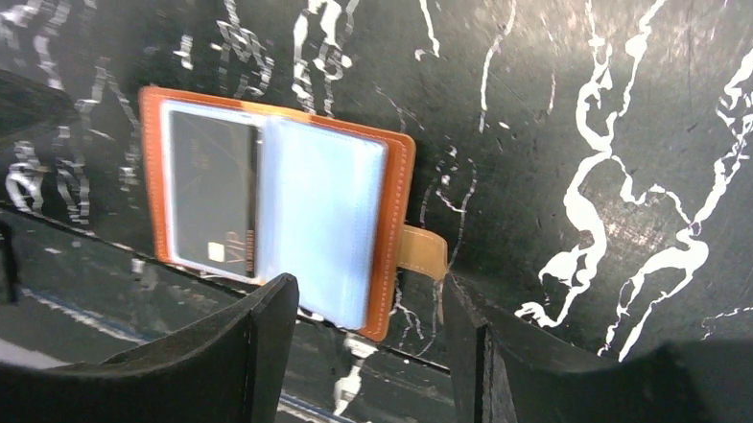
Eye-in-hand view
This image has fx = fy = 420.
To push the black card located at (214, 144) off the farther of the photo's left and right edges, which side of it do I poke, left or right?
Left.

Hooking the black card located at (214, 144) and towing it rightward across the picture would take it which way, toward the centre or away from the centre?
Toward the centre.

